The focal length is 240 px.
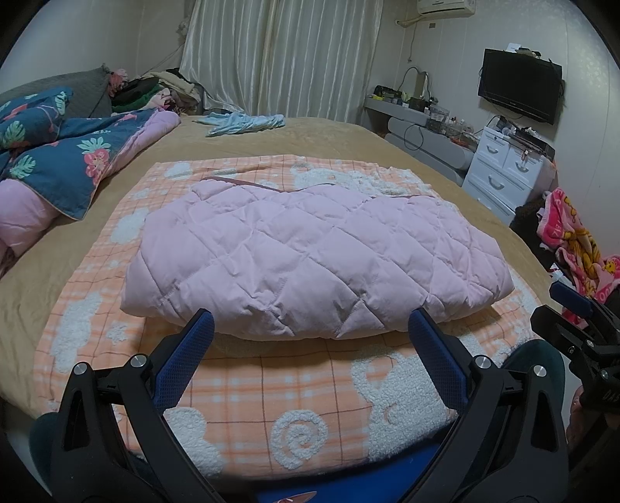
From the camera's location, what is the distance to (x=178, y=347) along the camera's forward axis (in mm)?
77

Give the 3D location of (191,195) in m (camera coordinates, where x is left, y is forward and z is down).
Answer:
(0.204, 0.373, -0.089)

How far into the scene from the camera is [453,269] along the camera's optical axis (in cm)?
31.8

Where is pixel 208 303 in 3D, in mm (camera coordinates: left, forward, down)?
(95, 207, 54)

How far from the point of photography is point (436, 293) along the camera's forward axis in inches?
10.69

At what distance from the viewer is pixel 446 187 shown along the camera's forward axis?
84.8 centimetres

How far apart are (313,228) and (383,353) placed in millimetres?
189

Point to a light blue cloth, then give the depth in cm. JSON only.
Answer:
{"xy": [243, 123], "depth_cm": 112.9}

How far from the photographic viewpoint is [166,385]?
0.200 feet

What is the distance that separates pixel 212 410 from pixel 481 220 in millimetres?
866

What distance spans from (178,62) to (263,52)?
99.0 cm

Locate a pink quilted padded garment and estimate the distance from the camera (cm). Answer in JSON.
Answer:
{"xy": [310, 255], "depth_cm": 26.7}

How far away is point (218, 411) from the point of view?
0.658ft

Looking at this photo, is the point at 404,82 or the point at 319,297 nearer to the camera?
the point at 319,297

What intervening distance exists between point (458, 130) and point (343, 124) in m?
1.096

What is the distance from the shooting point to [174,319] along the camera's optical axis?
20.6 cm

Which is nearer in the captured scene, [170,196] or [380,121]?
[170,196]

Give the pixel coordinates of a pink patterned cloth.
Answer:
(573, 247)

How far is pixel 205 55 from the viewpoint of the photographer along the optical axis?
183.0cm

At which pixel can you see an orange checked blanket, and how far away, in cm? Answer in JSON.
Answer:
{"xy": [271, 405], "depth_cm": 21.8}

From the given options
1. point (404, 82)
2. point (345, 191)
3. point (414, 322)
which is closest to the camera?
point (414, 322)
